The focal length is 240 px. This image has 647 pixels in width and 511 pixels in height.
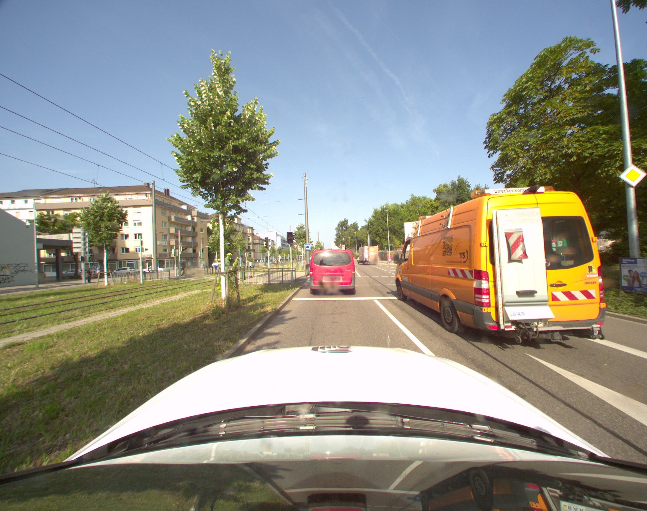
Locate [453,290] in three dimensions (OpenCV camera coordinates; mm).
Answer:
(2397, 687, 4619)

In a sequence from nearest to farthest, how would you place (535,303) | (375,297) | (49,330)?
(535,303) → (49,330) → (375,297)

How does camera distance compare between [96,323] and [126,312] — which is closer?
[96,323]

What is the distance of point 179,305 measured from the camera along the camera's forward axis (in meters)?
7.85

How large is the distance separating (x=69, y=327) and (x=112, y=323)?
0.87m

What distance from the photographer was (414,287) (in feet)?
22.3

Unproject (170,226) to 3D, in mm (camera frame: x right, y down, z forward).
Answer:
(-36832, -6338, 56494)

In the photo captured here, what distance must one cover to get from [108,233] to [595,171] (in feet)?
83.0

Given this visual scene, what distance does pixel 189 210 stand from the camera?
6361cm

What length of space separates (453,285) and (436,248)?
107 cm

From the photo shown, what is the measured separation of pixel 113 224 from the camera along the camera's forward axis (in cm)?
1655

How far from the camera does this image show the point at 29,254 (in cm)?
2722

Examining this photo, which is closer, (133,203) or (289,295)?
(289,295)

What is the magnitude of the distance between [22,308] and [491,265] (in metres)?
15.3

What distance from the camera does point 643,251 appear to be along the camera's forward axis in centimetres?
1629

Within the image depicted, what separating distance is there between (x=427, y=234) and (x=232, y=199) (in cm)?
567

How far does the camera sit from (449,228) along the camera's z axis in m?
4.90

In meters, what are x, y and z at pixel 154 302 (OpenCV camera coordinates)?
(-6.32, 1.74, 8.80)

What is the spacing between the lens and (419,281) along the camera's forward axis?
6.42 meters

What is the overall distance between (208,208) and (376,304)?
5.64 meters

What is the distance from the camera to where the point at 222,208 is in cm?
668

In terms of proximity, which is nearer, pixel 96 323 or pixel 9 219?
pixel 96 323

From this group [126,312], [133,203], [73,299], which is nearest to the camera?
[126,312]
